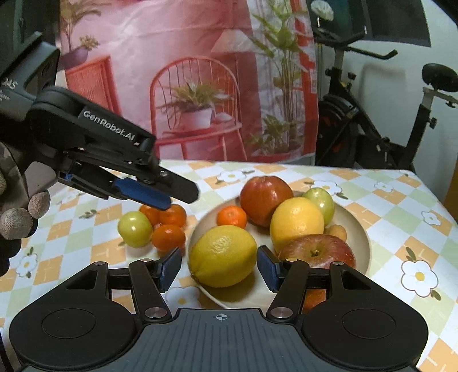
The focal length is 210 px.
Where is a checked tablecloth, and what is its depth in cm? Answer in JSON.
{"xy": [372, 197], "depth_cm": 28.8}
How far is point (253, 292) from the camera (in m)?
0.186
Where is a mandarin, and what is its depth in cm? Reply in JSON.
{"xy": [232, 217], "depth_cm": 24.7}
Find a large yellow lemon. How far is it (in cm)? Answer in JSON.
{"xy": [223, 255], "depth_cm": 17.1}
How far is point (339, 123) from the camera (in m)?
1.047
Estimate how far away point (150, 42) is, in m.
0.671
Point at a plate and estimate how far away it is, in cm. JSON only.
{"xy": [359, 229], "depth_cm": 20.1}
